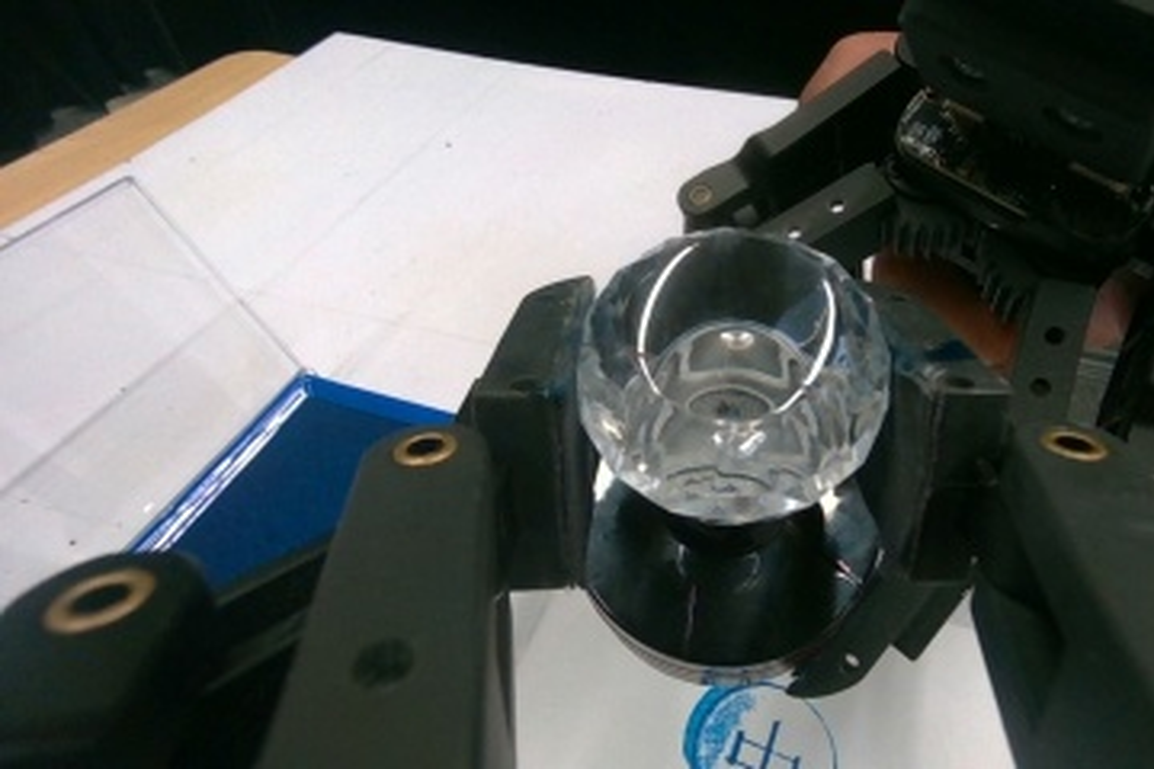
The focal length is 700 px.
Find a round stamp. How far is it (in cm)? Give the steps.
Location: (751, 728)
Endpoints: (687, 725), (825, 725)
Size in pixels = 825 - 687 = 138 px
Actual size ≈ 3.9 cm
Distance = focal length × actual size / size in pixels = 700 × 3.9 / 138 = 19.8 cm
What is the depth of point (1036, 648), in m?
0.067
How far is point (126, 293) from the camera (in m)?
0.220
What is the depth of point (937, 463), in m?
0.079
